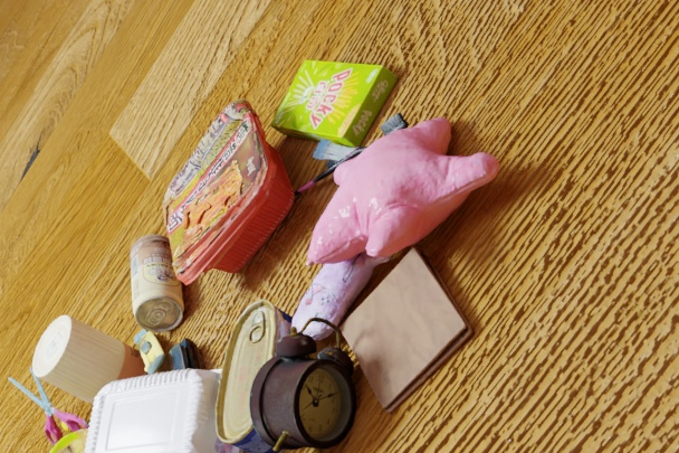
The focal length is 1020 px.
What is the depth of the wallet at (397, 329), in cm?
85.7
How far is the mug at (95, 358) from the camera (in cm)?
119.5
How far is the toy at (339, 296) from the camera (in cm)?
92.7
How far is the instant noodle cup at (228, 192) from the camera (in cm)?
111.2
